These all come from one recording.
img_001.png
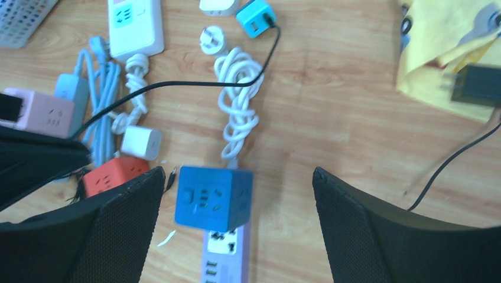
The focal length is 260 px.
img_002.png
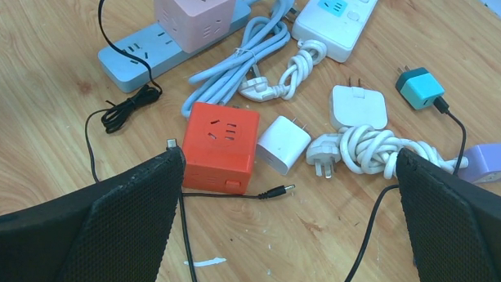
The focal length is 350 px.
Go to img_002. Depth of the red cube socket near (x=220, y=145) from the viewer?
Looks like 290 millimetres.

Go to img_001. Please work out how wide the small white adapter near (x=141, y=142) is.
Maybe 52 millimetres.

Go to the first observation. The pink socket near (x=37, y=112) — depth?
About 343 millimetres from the camera.

